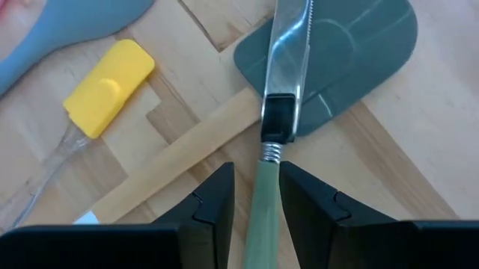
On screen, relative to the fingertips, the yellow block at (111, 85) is higher.
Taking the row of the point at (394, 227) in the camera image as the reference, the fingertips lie above it.
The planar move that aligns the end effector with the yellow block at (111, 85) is 8 cm left and 3 cm up.
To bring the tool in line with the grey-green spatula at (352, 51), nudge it right.
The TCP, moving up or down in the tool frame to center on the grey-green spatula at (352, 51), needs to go 5 cm up.
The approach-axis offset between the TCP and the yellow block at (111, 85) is 4 cm.
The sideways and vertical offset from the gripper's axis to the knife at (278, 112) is 1 cm right and 2 cm up.
